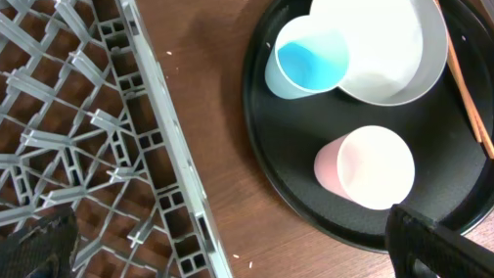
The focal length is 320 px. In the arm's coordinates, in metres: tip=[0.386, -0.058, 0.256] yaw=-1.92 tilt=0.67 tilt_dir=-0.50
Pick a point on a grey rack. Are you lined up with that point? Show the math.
Grey rack: at (9, 112)
Where the gripper would land if lowered vertically: (204, 190)
Offset right in the image ≈ -0.208 m
Offset up in the image ≈ 0.078 m
Image right, in the arm's axes = (cos(yaw), sin(yaw)) = (cos(-1.92), sin(-1.92)) = (-0.342, -0.940)
Image up, in the arm's axes = (-sin(yaw), cos(yaw)) = (0.940, -0.342)
Move = offset right · image right + offset up · image up = -0.208 · (-0.342, -0.940) + 0.078 · (0.940, -0.342) = (0.144, 0.169) m
Target = tip + move = (0.386, -0.058) + (0.144, 0.169) = (0.530, 0.111) m
Distance to move = √(0.144² + 0.169²) = 0.222 m
Lined up (within 0.02 m)? 0.222 ≥ 0.02, so no
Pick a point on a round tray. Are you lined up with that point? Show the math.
Round tray: at (461, 179)
Where the gripper would land if lowered vertically: (204, 190)
Offset right in the image ≈ 0.320 m
Offset up in the image ≈ 0.011 m
Image right, in the arm's axes = (cos(yaw), sin(yaw)) = (cos(-1.92), sin(-1.92)) = (-0.342, -0.940)
Image up, in the arm's axes = (-sin(yaw), cos(yaw)) = (0.940, -0.342)
Move = offset right · image right + offset up · image up = 0.320 · (-0.342, -0.940) + 0.011 · (0.940, -0.342) = (-0.099, -0.305) m
Target = tip + move = (0.386, -0.058) + (-0.099, -0.305) = (0.287, -0.363) m
Distance to move = √((-0.099)² + (-0.305)²) = 0.321 m
Lined up (within 0.02 m)? 0.321 ≥ 0.02, so no
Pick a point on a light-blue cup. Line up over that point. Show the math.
Light-blue cup: at (308, 58)
Where the gripper would land if lowered vertically: (204, 190)
Offset right in the image ≈ 0.110 m
Offset up in the image ≈ 0.144 m
Image right, in the arm's axes = (cos(yaw), sin(yaw)) = (cos(-1.92), sin(-1.92)) = (-0.342, -0.940)
Image up, in the arm's axes = (-sin(yaw), cos(yaw)) = (0.940, -0.342)
Move = offset right · image right + offset up · image up = 0.110 · (-0.342, -0.940) + 0.144 · (0.940, -0.342) = (0.098, -0.153) m
Target = tip + move = (0.386, -0.058) + (0.098, -0.153) = (0.484, -0.211) m
Distance to move = √(0.098² + (-0.153)²) = 0.182 m
Already lined up (within 0.02 m)? 0.182 ≥ 0.02, so no
